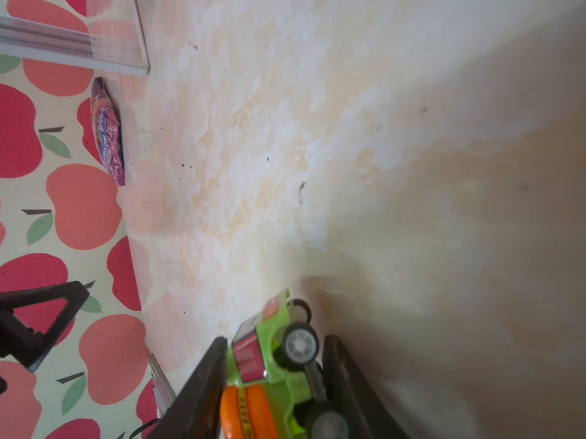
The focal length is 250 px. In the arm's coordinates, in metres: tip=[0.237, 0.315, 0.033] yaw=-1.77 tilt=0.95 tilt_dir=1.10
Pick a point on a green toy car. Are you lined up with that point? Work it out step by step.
Green toy car: pixel (271, 353)
Going straight down, the gripper lands at: (272, 348)
Gap right in the picture ≈ 0.011 m
Gap up in the picture ≈ 0.011 m, ignoring height (the point only appears below the landing spot because of the viewpoint)
Picture right, in the arm's axes = (cos(yaw), sin(yaw)) = (cos(-1.77), sin(-1.77)) = (-0.198, -0.980)
Picture up, in the arm's axes = (-sin(yaw), cos(yaw)) = (0.980, -0.198)
Move = gap right × picture right + gap up × picture up = 0.011 × (-0.198, -0.980) + 0.011 × (0.980, -0.198) = (0.009, -0.013) m
Goal = tip + move = (0.237, 0.315) + (0.009, -0.013) = (0.246, 0.302) m
Length of the move = √(0.009² + (-0.013)²) = 0.016 m
Lined up (within 0.02 m)? 0.016 < 0.02, so yes
